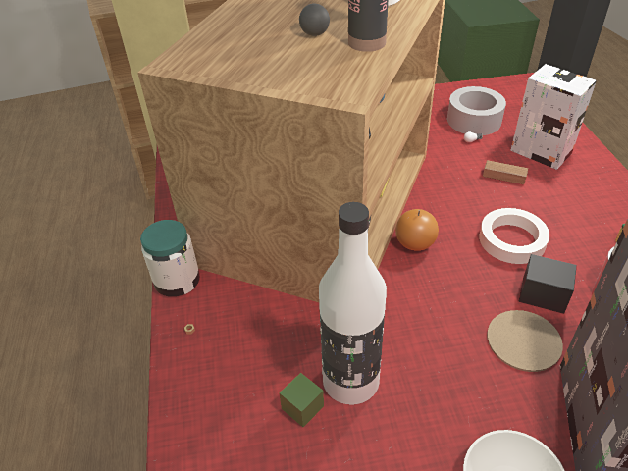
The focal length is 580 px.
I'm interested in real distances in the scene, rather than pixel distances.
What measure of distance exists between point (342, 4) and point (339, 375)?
0.519 m

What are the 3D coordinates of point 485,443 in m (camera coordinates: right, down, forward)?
(0.201, 0.244, 0.674)

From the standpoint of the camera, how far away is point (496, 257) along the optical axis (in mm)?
926

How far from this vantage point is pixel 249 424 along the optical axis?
0.736m

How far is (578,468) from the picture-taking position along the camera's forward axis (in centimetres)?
66.5

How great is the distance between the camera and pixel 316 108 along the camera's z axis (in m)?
0.638

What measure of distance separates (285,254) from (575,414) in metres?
0.428

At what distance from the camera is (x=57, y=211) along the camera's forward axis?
2307 mm

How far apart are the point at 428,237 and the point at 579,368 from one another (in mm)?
299

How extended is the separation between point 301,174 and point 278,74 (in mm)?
122

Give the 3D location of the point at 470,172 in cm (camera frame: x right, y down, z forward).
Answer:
(29.7, -12.0, 109.0)

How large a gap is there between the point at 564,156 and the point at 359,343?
0.661 m

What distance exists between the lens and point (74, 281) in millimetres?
2034

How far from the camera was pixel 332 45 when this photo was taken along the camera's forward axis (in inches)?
29.09

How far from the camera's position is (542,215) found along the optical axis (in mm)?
996

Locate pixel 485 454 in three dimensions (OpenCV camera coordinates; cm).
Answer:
(20.2, 25.9, 67.7)

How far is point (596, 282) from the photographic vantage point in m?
0.855

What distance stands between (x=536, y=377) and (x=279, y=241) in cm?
39.4
